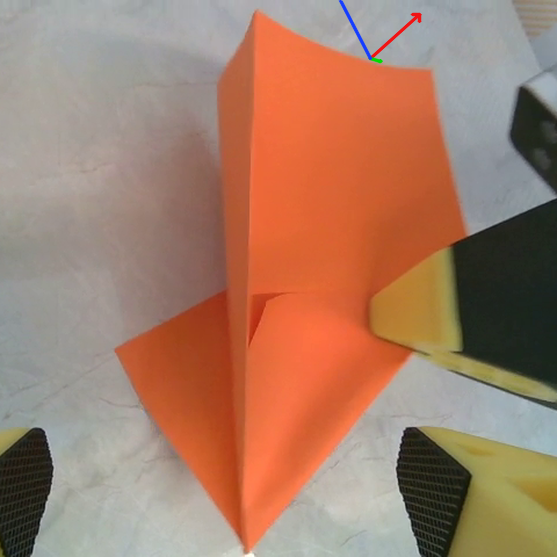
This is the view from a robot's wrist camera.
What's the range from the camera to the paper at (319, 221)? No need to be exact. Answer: 181 millimeters
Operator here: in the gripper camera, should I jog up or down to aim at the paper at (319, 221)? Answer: Up
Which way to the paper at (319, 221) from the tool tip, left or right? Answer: Right
